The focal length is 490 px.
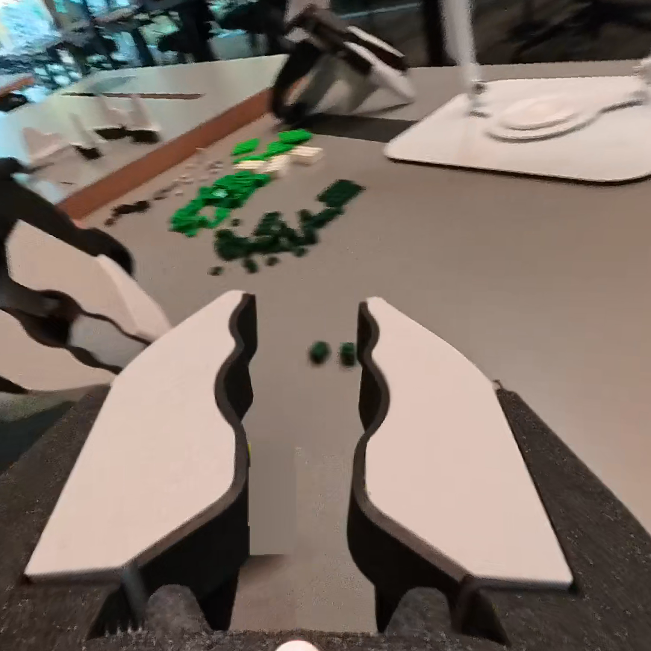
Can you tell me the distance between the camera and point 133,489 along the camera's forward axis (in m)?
0.071

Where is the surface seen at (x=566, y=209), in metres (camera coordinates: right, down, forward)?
(0.149, -0.073, 0.317)

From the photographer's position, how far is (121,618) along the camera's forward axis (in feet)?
0.198

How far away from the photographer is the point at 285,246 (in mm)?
376

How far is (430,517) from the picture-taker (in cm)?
7.0

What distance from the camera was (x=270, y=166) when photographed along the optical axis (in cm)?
49.6

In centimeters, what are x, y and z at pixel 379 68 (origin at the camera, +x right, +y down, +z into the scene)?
(5.3, -27.2, 52.7)

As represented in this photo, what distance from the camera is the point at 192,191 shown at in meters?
0.535

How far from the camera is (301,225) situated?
1.305 ft

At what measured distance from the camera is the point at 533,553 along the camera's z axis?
6.6 centimetres

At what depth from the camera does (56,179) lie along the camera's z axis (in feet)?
2.089

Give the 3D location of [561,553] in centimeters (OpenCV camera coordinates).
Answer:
(3.1, 3.1, 6.6)
